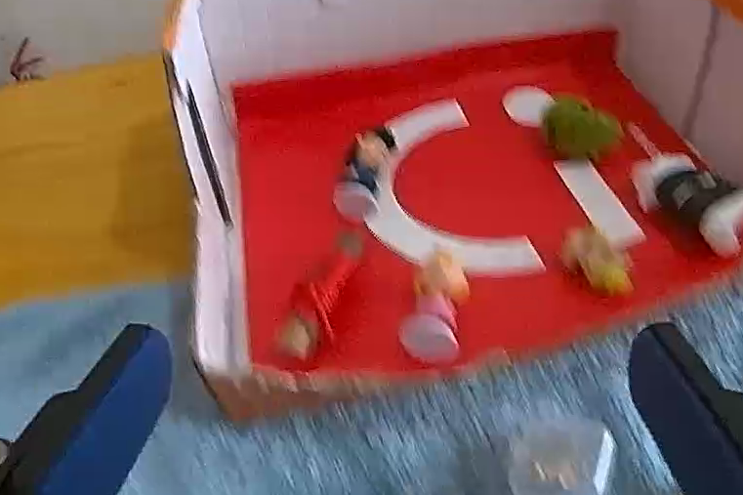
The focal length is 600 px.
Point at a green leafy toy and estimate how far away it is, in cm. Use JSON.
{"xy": [578, 126], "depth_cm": 32.7}
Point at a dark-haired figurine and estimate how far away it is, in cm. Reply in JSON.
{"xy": [365, 165], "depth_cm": 32.3}
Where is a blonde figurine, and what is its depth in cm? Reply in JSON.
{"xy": [436, 297], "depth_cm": 25.1}
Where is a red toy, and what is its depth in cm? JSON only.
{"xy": [319, 302], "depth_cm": 25.0}
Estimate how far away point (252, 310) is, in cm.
26.4
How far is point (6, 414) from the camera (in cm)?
21.5
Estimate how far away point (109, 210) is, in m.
0.328
